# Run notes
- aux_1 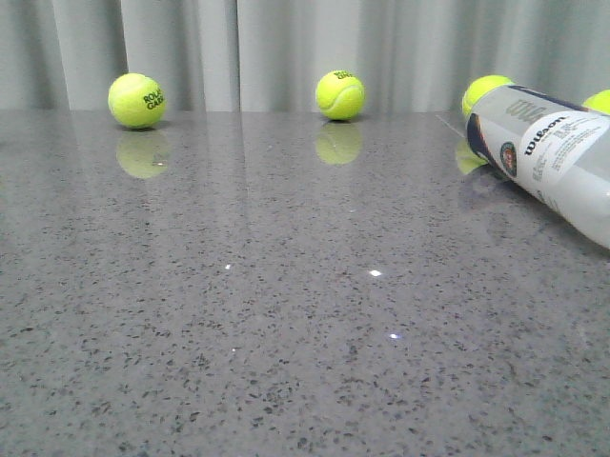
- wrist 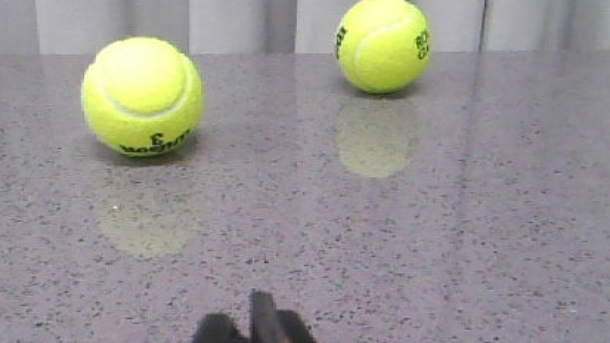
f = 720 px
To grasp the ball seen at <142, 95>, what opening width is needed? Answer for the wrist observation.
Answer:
66 mm.
